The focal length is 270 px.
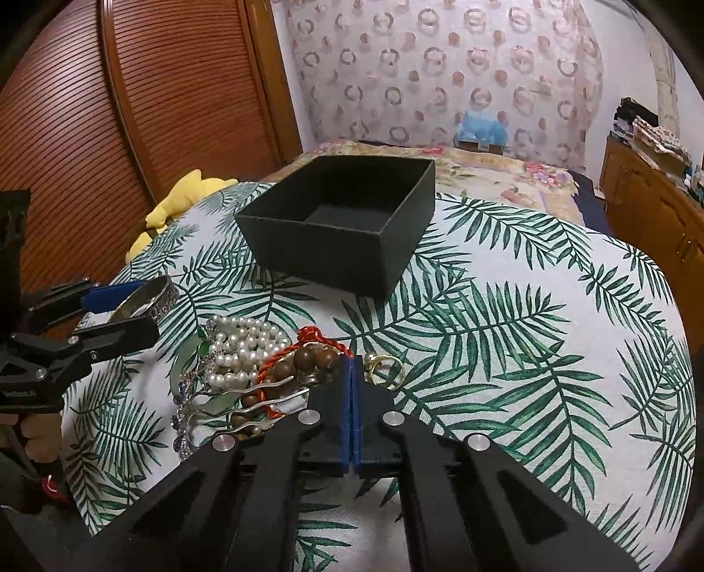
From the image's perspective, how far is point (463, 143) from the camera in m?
1.491

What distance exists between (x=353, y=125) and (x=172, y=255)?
207.7 centimetres

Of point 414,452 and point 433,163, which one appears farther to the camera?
point 433,163

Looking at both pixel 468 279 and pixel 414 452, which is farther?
pixel 468 279

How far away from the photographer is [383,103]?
1.638 m

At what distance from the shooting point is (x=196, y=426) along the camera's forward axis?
14.1 cm

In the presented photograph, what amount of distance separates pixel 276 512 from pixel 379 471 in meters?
0.034

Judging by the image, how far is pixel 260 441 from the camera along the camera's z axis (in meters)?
0.073

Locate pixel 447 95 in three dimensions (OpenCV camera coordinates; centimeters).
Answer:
(67.6, -140.4, 141.4)

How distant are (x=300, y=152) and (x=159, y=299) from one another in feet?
7.971

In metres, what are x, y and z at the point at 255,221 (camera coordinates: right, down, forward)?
(-0.071, -0.056, 0.189)

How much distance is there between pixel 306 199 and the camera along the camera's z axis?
0.268 metres

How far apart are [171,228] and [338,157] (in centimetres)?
29.6

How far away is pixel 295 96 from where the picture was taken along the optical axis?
5.919 ft

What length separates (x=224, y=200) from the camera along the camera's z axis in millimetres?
387

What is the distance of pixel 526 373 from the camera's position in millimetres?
130

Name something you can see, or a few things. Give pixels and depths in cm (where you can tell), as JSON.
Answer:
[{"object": "wooden slatted door", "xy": [137, 109]}, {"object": "wooden beads", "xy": [308, 359], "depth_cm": 14.5}, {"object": "gold ring", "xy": [387, 368]}]

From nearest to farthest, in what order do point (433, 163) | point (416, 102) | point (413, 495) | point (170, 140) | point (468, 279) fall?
point (413, 495), point (468, 279), point (433, 163), point (170, 140), point (416, 102)
